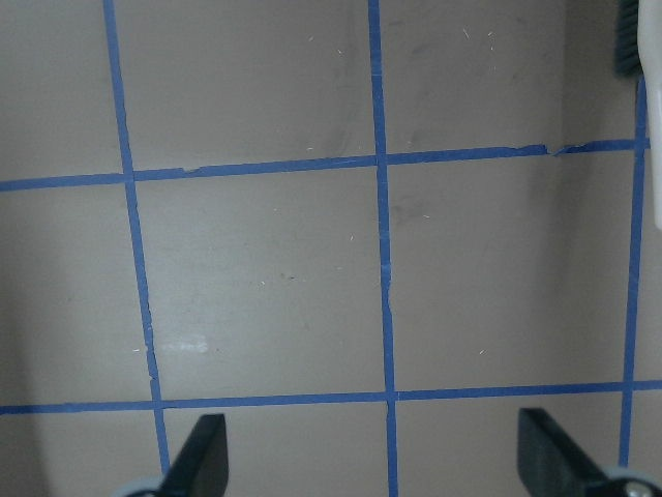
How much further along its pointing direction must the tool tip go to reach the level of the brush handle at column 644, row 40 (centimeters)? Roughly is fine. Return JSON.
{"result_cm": 24}
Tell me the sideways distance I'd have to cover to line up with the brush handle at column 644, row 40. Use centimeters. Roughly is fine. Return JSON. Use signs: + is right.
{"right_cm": 23}
